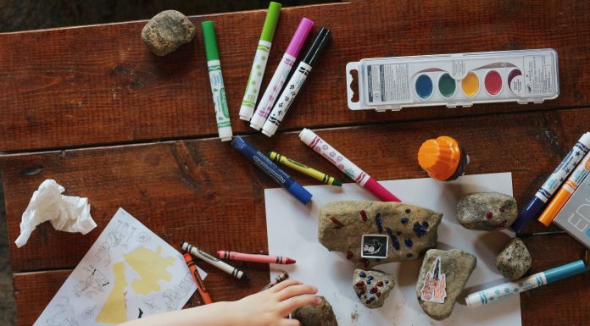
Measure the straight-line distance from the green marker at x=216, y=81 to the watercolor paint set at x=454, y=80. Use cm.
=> 26.3 cm.
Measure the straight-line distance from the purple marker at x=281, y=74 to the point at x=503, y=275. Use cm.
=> 33.4 cm.
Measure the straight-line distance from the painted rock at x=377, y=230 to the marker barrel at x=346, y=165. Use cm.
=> 8.0 cm.
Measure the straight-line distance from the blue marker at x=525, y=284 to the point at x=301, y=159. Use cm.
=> 28.3 cm.
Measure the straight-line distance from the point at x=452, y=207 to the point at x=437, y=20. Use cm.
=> 20.9 cm.
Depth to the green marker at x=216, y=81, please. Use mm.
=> 930 mm.
